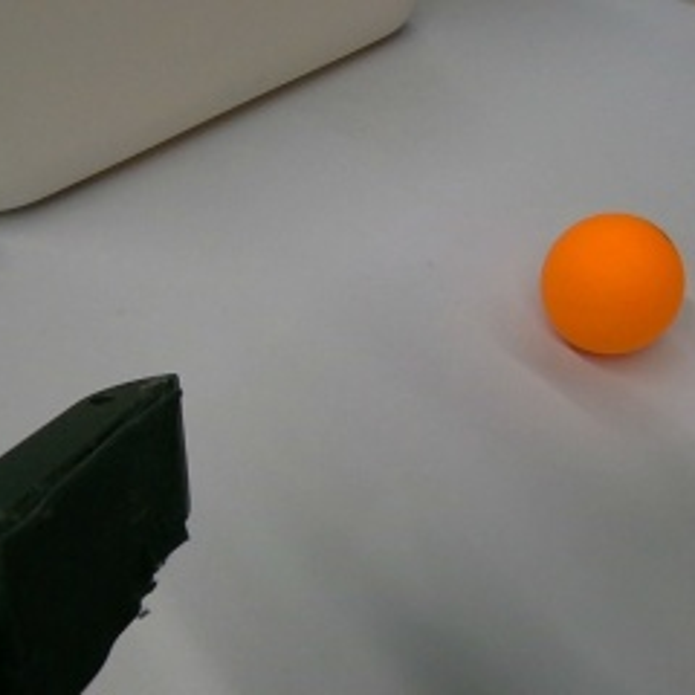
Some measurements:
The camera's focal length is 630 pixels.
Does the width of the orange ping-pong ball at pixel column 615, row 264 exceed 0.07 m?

no

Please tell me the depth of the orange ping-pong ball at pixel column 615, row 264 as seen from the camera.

0.168 m

